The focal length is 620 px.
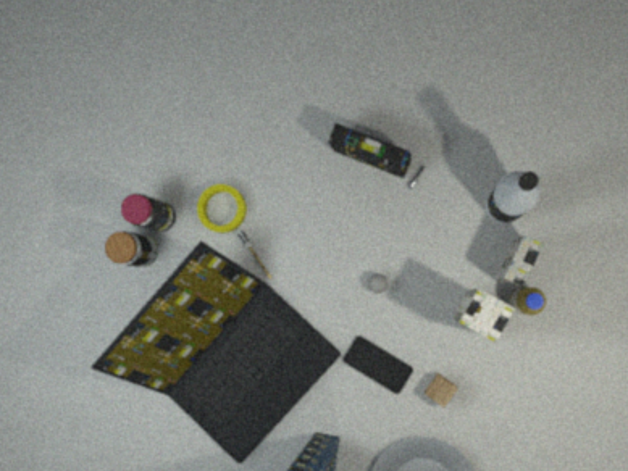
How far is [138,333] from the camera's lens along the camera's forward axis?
124.1 centimetres

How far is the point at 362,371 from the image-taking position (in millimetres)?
1309

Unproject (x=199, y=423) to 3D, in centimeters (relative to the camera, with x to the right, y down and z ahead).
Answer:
(-25.3, 41.6, 135.4)

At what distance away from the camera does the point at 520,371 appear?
1262 mm

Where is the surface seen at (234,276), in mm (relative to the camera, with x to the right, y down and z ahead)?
(-163, 88, 1298)

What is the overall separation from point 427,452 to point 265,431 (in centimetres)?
34.9

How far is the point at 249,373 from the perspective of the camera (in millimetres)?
1345

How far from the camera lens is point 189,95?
143.9 cm

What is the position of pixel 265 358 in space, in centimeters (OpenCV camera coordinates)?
(-10.5, 27.0, 134.2)

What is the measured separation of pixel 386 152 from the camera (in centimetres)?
126.0

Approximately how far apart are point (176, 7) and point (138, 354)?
2.551 feet

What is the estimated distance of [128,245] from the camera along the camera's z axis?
1304 mm

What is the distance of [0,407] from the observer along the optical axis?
144.9 cm

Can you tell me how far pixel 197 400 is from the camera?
1.36 m
